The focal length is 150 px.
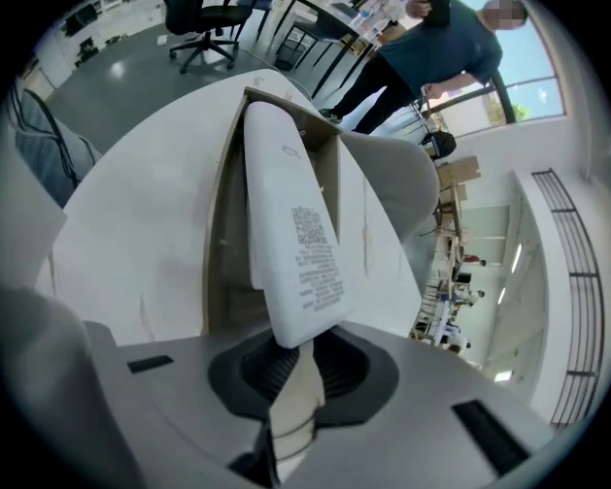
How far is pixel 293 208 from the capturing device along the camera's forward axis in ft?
0.297

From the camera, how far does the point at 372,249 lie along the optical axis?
223mm

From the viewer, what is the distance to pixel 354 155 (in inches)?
15.45

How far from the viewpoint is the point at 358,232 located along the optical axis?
206 mm

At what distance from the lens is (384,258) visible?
241mm

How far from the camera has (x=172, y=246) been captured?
0.334 ft

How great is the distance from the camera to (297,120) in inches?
4.59

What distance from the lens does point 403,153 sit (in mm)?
336

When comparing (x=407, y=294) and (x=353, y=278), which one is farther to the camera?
(x=407, y=294)

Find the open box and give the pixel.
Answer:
(220, 220)

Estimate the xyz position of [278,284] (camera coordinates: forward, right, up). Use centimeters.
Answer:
(5.9, -1.1, -1.7)

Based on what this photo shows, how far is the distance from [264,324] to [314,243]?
0.200 ft

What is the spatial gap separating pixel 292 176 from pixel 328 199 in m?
0.055

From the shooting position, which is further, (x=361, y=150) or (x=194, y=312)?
(x=361, y=150)

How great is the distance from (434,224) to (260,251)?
3.924 m

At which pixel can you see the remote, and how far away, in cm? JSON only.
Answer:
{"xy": [288, 230], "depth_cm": 6.8}

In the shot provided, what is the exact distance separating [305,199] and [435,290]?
12.638 ft

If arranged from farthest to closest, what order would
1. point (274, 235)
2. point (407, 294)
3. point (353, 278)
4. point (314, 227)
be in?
1. point (407, 294)
2. point (353, 278)
3. point (314, 227)
4. point (274, 235)

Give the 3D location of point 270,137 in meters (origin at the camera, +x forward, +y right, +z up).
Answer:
(0.095, -0.026, 0.081)
